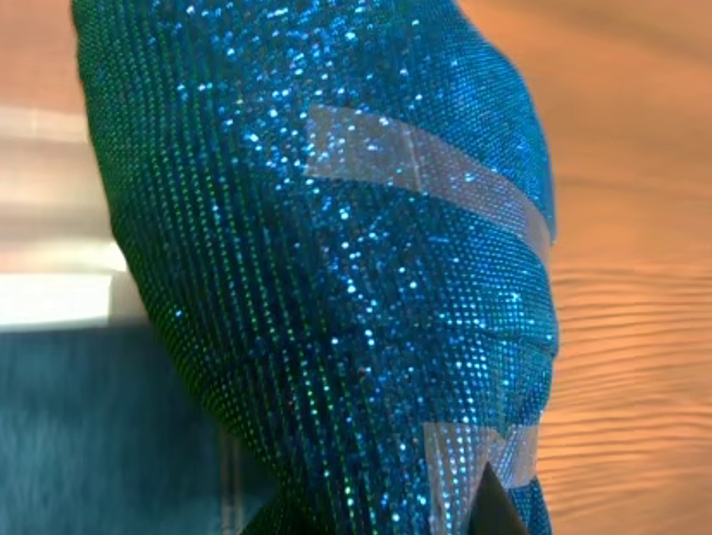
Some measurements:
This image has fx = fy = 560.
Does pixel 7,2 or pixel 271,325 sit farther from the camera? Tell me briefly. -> Comparing how far pixel 7,2 and pixel 271,325 are from the camera, the farther is pixel 7,2.
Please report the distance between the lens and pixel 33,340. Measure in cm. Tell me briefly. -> Looking through the camera, pixel 33,340 is about 30.4 centimeters away.
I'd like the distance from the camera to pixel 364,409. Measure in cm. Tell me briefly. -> Seen from the camera, pixel 364,409 lies at a depth of 7.0 centimeters.
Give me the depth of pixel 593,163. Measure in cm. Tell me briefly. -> Pixel 593,163 is at a depth of 49.7 centimeters.
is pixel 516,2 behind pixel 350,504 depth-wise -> Yep.
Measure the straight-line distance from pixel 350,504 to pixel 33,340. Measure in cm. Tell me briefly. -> The actual distance between pixel 350,504 and pixel 33,340 is close to 29.0 centimeters.
